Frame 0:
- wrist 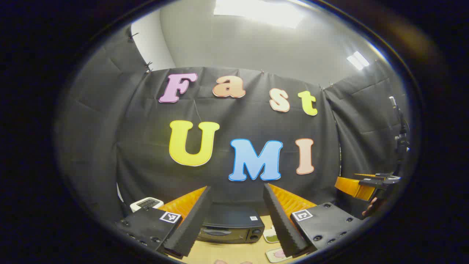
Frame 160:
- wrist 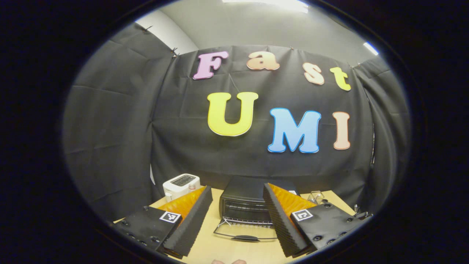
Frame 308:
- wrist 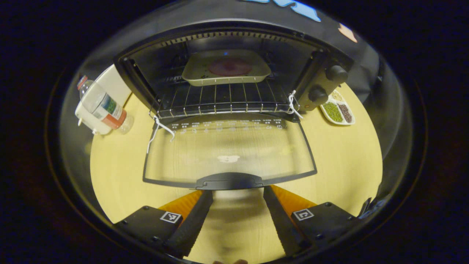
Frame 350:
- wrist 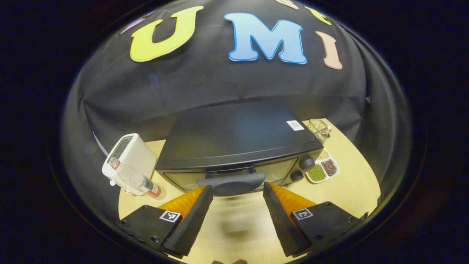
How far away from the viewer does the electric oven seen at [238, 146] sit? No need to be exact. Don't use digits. Nineteen centimetres.
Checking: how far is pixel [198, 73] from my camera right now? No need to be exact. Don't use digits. Thirty-nine centimetres.
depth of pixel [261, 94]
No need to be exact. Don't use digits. Forty-nine centimetres.
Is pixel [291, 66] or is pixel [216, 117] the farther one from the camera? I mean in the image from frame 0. Pixel [291, 66].
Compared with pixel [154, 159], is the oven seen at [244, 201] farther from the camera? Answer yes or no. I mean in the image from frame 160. No.
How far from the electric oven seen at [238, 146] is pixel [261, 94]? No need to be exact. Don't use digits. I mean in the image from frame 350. Forty centimetres.
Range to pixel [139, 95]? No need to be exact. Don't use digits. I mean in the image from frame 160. Sixty-six centimetres.
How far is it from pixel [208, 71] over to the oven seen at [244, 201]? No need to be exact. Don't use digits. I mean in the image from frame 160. One hundred one centimetres.
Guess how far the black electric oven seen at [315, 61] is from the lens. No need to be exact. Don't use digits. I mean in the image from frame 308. Ten centimetres.
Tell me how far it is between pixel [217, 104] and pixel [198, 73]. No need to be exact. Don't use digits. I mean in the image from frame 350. Eighteen centimetres.
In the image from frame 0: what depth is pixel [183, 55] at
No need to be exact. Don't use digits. One hundred seventy-four centimetres.
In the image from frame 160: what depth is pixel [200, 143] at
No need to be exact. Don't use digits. Eighty centimetres.
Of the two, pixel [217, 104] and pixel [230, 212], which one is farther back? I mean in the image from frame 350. Pixel [217, 104].
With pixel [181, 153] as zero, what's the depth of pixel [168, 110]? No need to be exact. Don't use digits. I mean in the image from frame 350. Thirty centimetres.
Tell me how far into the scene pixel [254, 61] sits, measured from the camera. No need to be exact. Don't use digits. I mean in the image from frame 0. One hundred eighty-eight centimetres.
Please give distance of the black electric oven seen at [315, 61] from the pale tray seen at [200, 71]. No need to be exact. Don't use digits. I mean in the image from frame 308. Twenty centimetres.
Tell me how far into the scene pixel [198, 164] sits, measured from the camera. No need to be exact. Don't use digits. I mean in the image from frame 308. Eighteen centimetres.
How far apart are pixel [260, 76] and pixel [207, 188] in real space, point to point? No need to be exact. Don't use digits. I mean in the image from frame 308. Twenty-one centimetres.
